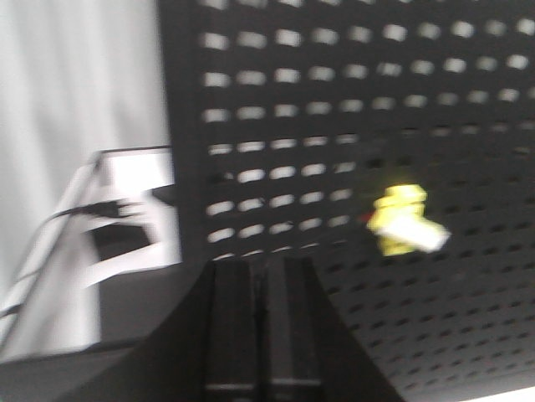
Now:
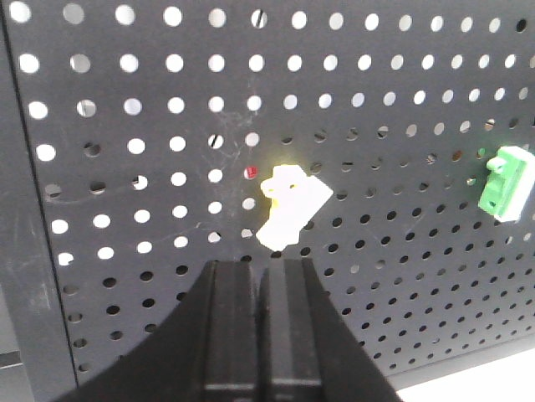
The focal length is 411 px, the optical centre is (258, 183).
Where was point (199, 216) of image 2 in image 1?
[324, 227]
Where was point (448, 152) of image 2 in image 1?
out of view
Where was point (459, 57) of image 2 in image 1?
out of view
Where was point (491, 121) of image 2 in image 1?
out of view
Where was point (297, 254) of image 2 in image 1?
[406, 262]
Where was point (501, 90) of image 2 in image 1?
out of view
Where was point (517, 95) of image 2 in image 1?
out of view
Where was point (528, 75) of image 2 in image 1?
out of view
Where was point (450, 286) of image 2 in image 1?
out of view
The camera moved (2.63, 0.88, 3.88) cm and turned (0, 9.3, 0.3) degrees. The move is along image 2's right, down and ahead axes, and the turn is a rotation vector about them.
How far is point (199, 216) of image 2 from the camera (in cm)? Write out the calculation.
In image 1: (324, 227)
Lens distortion: small
With the camera's turn undone = (324, 227) rotated by (0, -9.3, -0.3) degrees = (257, 226)
Shift in x = 257 − 199 = 58 px
Pixels from centre = 257 − 258 = -1 px
Depth = (focal length × move right − pixels from centre × move ahead) / shift = (411 × 2.63 − (-1) × 3.88) / 58 = (1080.93 − (-3.88)) / 58 = 1084.81 / 58 = 18.7 cm
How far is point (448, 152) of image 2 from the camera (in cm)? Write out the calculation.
In image 1: out of view, so can't triangulate
Estimated depth ≈ 21.3 cm
